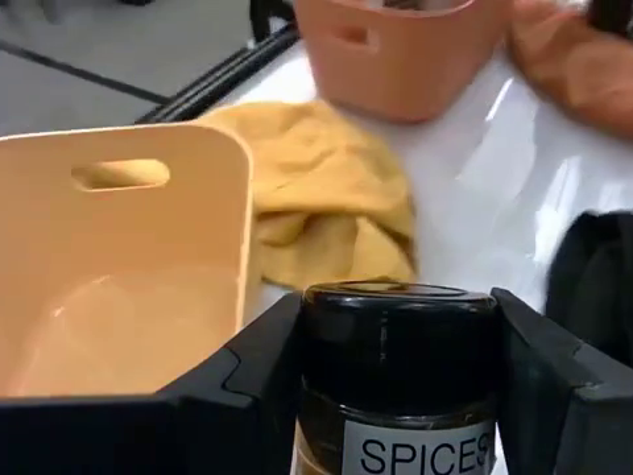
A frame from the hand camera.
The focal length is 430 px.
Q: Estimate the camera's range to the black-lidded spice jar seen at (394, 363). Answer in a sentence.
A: Relative to the camera, the black-lidded spice jar seen at (394, 363) sits at a depth of 3.0 in.
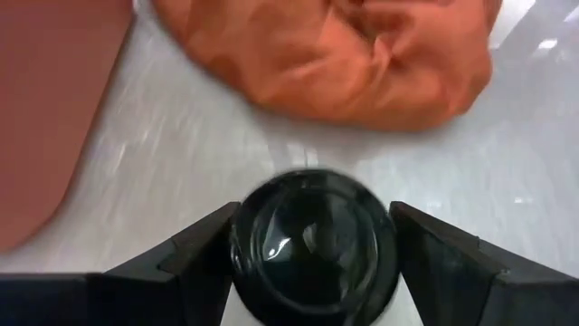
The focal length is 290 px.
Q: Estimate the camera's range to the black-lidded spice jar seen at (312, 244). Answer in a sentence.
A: Relative to the camera, the black-lidded spice jar seen at (312, 244) sits at a depth of 3.1 in.
